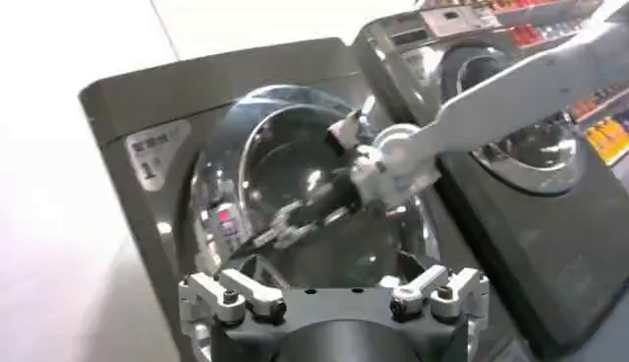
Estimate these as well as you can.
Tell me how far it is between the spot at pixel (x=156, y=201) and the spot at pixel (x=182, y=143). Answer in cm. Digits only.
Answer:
12.7
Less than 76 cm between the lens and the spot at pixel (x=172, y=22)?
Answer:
No.
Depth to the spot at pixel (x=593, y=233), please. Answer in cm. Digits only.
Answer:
93.3
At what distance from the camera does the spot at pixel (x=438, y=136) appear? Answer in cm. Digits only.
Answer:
45.4
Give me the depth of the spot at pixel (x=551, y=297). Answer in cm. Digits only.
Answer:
78.8
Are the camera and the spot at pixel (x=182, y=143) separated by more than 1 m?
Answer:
No.
